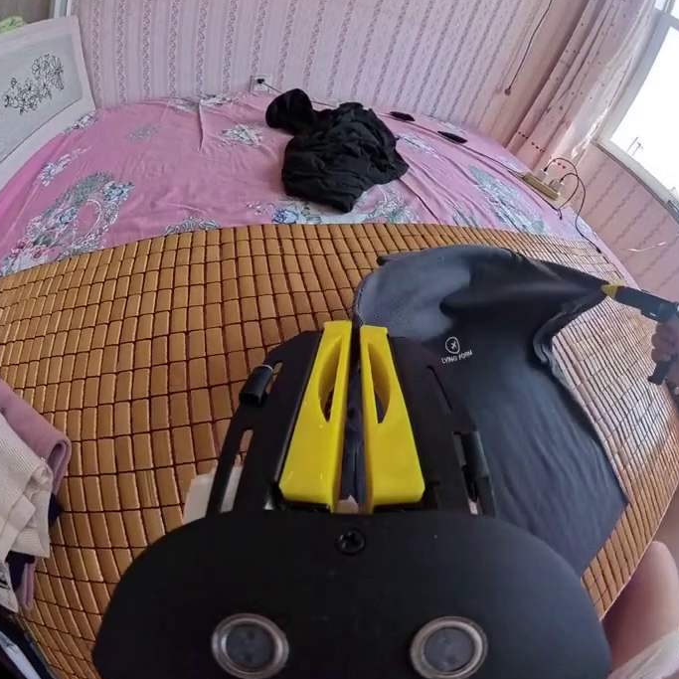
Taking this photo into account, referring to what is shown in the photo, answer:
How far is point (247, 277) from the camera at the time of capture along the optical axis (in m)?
0.38

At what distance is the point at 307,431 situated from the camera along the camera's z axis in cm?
7.6

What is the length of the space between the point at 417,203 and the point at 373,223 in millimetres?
168

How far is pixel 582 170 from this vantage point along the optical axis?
112.6 centimetres

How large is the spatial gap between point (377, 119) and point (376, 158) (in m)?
0.37

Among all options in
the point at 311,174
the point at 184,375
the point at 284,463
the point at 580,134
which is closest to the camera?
the point at 284,463

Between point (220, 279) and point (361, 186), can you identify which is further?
point (361, 186)

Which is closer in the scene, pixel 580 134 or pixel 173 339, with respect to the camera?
pixel 173 339

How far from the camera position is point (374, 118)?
760 mm

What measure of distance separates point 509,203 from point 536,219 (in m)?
0.12

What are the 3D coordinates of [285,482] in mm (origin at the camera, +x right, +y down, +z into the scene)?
(-14, 36, 65)

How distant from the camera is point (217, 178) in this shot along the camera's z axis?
510mm

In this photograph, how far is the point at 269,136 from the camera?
2.188 feet

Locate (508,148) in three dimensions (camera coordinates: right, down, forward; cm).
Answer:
(115.8, -131.9, 142.8)

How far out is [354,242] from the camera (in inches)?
18.67

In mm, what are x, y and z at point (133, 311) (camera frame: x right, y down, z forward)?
(-278, -33, 321)

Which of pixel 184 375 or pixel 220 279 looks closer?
pixel 184 375

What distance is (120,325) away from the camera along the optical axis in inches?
12.12

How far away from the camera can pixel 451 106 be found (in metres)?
1.20

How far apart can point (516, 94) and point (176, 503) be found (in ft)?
7.54

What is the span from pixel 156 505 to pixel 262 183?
57.7 centimetres

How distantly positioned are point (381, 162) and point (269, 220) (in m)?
0.34

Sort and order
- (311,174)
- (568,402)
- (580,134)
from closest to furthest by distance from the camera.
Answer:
(568,402) → (311,174) → (580,134)
